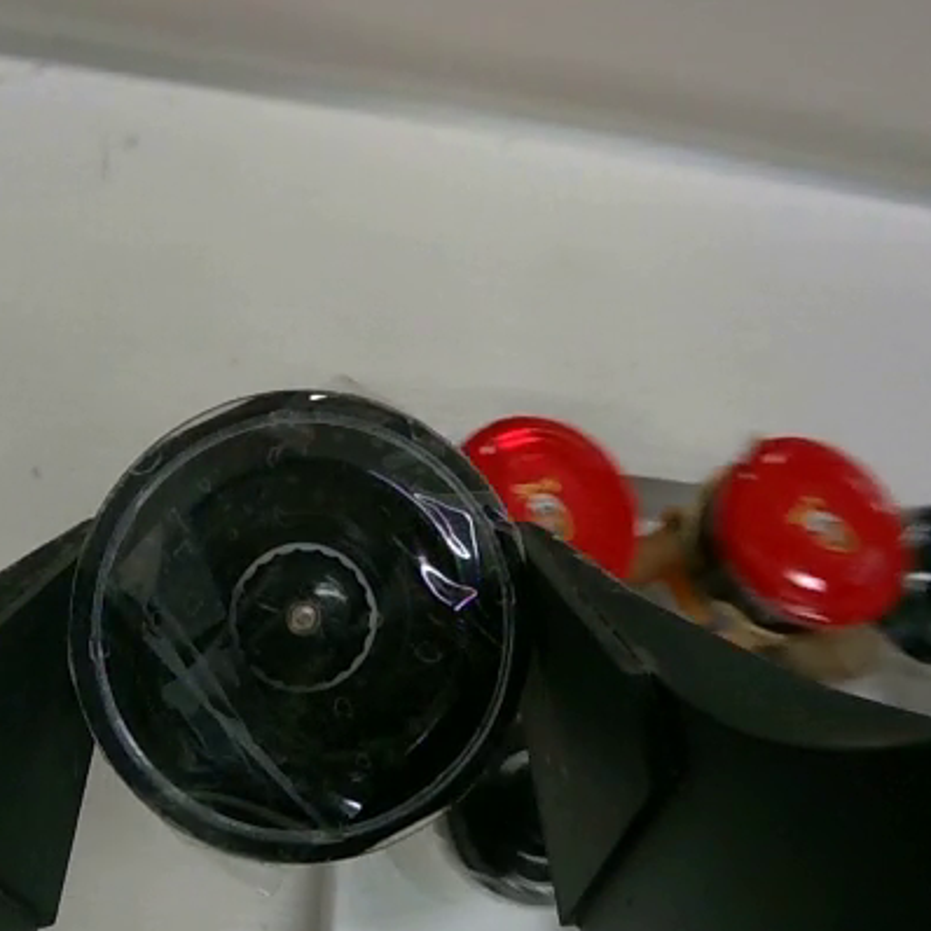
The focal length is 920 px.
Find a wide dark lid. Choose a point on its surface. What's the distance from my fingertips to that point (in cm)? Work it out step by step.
Where the fingertips would meet: at (311, 543), depth ~ 14.9 cm
Wide dark lid: at (298, 660), depth ~ 11.9 cm
Ahead = object depth - fingertip depth = 11.9 - 14.9 = -3.0 cm
Right of the fingertips ~ -0.1 cm
Down from the fingertips ~ 1.2 cm
Total distance = sqrt(ahead**2 + right**2 + down**2) = sqrt((-3.0)**2 + (-0.1)**2 + 1.2**2) = 3.2 cm
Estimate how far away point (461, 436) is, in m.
0.44
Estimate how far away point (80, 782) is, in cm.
12.6
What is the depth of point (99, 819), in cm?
35.6
